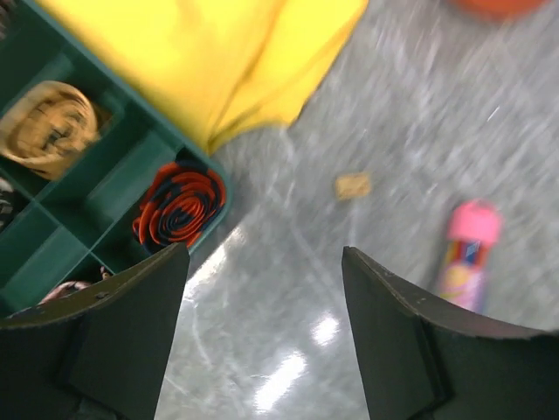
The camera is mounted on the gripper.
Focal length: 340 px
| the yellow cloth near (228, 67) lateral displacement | 44 mm to the left |
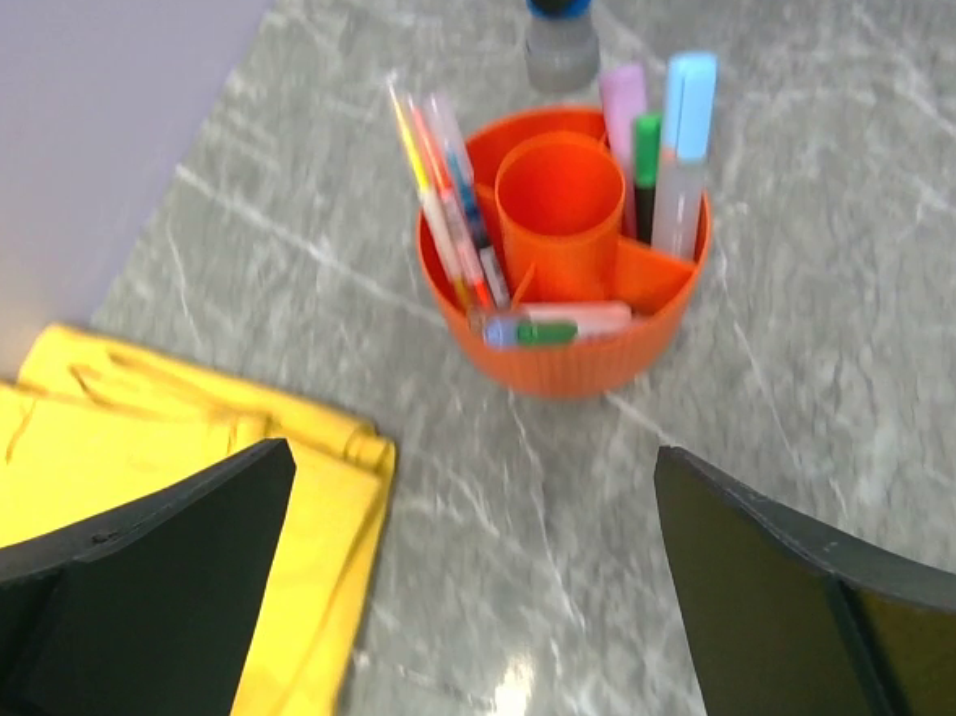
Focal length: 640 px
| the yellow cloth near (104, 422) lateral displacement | 242 mm to the left |
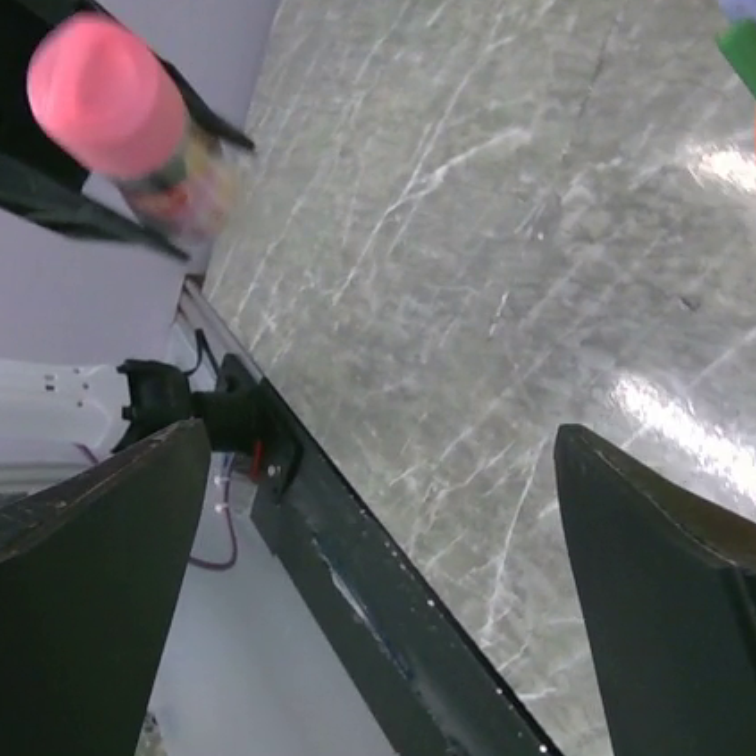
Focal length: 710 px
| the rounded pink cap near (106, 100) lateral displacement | 89 mm to the left |
